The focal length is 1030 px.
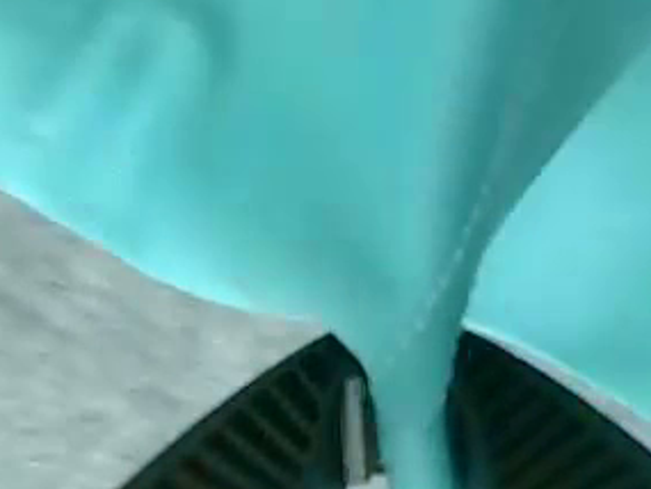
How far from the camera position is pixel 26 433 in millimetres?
237

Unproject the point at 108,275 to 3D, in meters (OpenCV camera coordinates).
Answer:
(-0.043, 0.006, 0.217)

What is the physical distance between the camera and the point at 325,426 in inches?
4.47

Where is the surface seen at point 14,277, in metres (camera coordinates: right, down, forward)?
(-0.062, 0.006, 0.220)

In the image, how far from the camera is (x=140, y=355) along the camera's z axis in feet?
0.739

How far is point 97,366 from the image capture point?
0.747ft

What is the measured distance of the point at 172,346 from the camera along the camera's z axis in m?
0.224

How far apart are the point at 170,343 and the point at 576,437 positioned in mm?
129

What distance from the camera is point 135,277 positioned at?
217mm

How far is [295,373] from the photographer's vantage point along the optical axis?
12.2 centimetres

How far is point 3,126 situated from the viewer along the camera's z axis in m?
0.175

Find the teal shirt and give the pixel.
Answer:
[426,30]
